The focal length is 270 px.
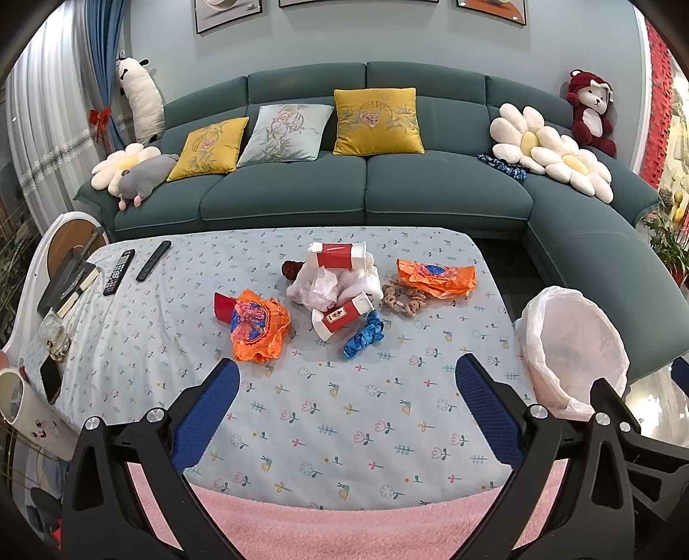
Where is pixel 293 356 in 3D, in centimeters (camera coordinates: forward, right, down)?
(37.5, -7.6, 11.2)

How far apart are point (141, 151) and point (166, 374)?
1.668 m

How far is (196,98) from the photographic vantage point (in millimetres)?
1232

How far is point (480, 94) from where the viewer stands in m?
1.114

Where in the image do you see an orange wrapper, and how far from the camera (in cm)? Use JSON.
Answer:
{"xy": [257, 330], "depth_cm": 37.2}

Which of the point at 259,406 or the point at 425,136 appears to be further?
the point at 425,136

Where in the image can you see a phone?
[50,378]

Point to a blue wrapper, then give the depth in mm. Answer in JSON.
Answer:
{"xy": [363, 339], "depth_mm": 370}

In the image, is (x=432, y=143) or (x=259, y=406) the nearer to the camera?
(x=259, y=406)

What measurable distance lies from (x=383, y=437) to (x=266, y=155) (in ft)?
4.021

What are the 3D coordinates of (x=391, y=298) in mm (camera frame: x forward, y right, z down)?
(429, 74, 30)

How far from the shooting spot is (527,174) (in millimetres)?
1003

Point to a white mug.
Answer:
[17, 398]

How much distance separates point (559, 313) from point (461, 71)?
4.773 feet

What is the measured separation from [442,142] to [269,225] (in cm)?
97.1

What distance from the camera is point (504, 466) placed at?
224 mm

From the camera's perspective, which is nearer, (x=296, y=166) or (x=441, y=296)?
(x=441, y=296)

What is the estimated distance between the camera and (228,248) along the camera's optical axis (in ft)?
1.916

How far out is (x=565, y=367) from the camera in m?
0.425

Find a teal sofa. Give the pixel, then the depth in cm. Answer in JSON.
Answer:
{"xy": [366, 194], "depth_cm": 93.8}

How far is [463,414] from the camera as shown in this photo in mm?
288

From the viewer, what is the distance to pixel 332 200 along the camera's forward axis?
0.943m
